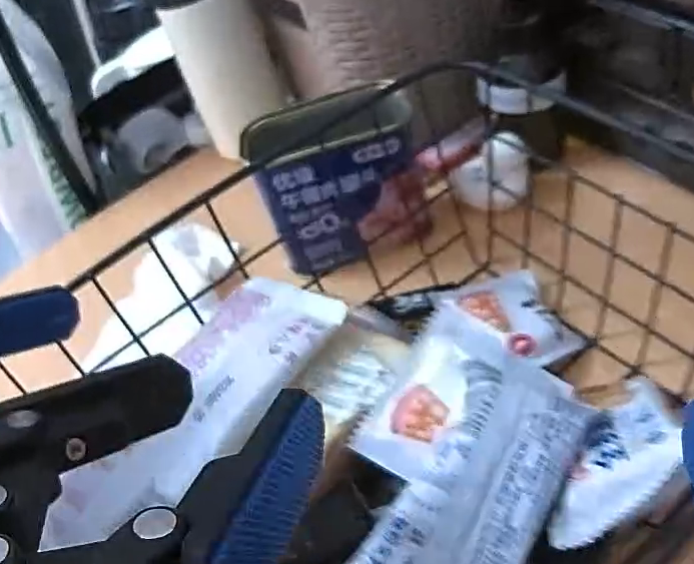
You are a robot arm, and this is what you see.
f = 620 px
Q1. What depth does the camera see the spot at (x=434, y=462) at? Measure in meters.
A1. Around 0.178 meters

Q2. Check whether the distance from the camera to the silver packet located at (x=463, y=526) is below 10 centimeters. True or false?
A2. False

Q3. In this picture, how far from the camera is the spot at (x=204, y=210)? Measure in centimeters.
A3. Around 45.2 centimeters

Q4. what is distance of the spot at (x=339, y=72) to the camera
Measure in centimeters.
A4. Around 37.8 centimeters

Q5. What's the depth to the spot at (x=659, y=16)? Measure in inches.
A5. Around 11.1 inches

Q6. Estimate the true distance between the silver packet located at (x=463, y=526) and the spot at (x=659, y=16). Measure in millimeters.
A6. Around 281 millimeters

